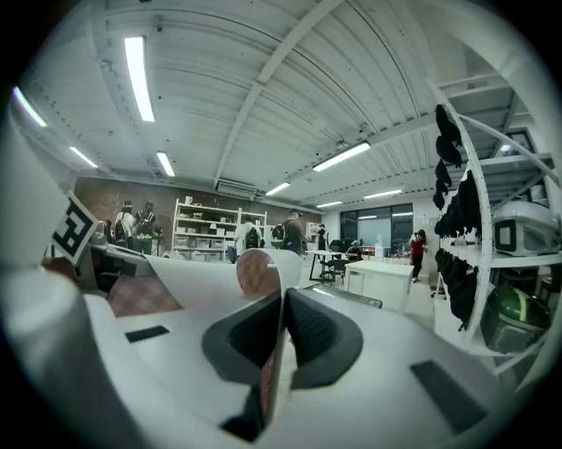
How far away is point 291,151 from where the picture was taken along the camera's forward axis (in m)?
2.54

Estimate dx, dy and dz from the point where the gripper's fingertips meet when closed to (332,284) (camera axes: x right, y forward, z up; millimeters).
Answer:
(1101, 2786, -1390)

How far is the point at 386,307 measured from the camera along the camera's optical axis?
163.0 cm

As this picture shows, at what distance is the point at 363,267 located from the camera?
1478 mm

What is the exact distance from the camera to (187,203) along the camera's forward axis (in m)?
3.36

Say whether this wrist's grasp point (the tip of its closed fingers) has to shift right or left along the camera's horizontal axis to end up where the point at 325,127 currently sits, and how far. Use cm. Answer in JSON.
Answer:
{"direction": "right", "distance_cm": 63.5}

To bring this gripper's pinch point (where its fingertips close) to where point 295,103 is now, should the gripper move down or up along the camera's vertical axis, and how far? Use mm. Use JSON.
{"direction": "up", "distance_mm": 1678}

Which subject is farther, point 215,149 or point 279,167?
point 279,167

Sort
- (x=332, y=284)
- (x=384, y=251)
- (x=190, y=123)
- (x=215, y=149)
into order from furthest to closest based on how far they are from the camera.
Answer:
(x=384, y=251)
(x=332, y=284)
(x=215, y=149)
(x=190, y=123)

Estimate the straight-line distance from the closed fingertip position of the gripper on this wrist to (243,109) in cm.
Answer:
204.4

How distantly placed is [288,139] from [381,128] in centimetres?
161.5

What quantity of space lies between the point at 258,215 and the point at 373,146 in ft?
12.76

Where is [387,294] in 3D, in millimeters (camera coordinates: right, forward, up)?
(2034, 2089, -1414)

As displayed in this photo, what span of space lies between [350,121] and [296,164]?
1621 millimetres

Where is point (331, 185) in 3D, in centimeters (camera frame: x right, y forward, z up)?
(150.3, 418.2, 127.7)

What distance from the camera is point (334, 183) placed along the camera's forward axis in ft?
13.18

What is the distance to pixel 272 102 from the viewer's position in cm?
141.2

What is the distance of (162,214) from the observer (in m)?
3.30

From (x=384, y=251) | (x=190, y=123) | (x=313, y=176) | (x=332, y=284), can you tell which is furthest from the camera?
(x=384, y=251)

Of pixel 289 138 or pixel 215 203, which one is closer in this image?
pixel 289 138

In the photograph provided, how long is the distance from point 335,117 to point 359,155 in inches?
47.29

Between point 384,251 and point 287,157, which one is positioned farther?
point 384,251

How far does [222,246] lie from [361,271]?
3.81m

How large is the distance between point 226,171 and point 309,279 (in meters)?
3.68

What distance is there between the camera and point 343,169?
311.0 centimetres

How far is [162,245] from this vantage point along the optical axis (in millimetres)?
3156

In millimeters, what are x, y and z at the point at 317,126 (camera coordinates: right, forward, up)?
(500, 1818, 1559)
